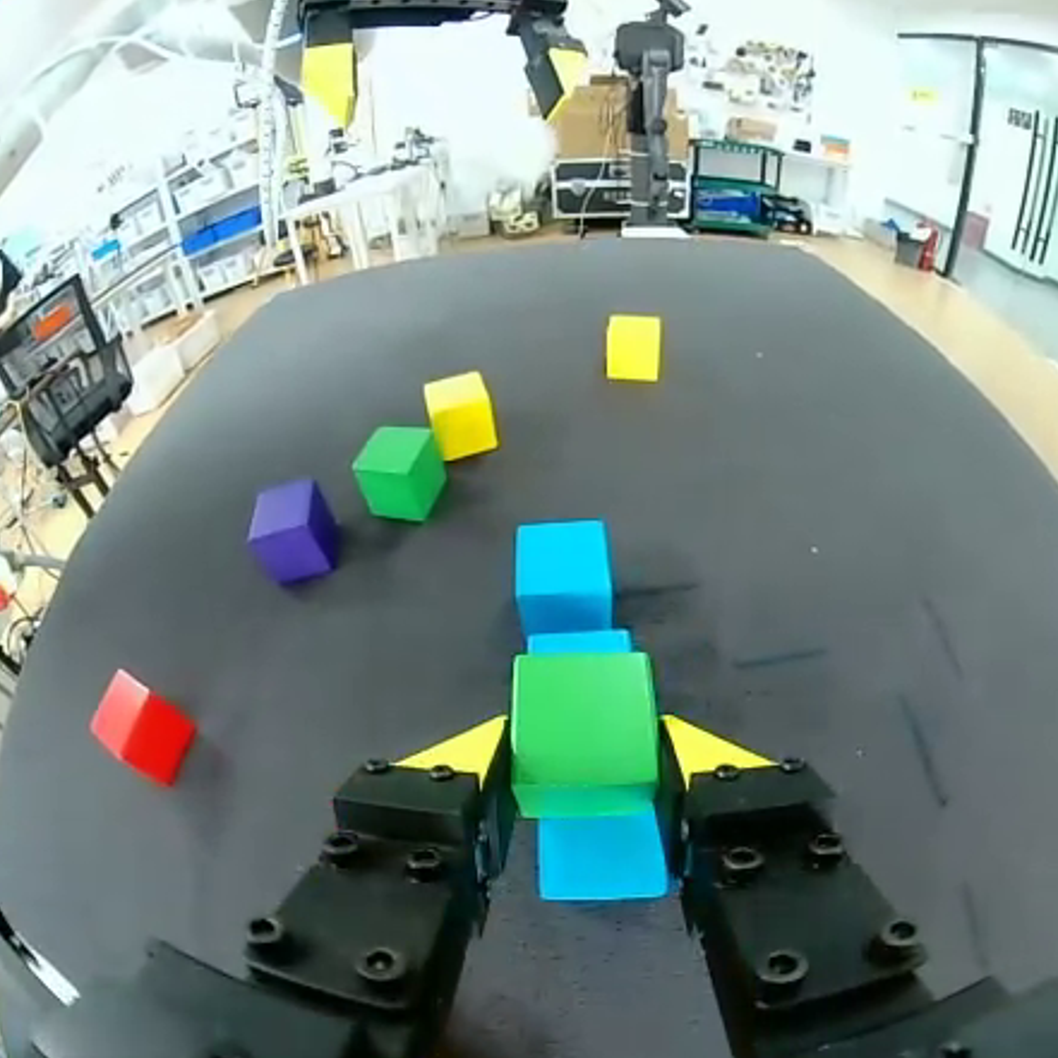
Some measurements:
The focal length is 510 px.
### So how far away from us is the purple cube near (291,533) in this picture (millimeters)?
177 millimeters

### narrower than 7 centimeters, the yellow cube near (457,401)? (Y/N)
Y

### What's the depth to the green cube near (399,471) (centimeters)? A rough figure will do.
20 centimeters

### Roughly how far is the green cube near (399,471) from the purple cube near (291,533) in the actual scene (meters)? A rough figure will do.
0.05 meters

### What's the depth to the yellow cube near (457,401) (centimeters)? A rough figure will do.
23 centimeters

